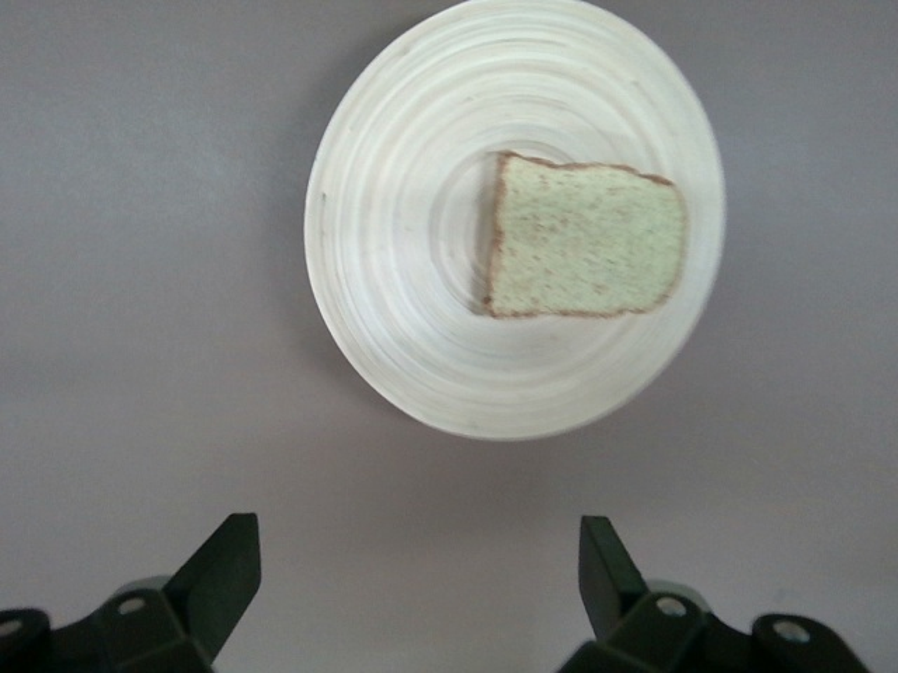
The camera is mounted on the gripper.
Is the arm lined up on the plate at (406, 281), give or take 4 centimetres? (Y/N)
N
Whether the bread at (587, 239) is to the gripper's right. (Y/N)
Y
How far ahead, along the approach direction, is the plate at (406, 281) from the gripper fingers, in cm?
23.8
How far does the hand have to reach forward to get level with the bread at (587, 239), in cm?
24.2
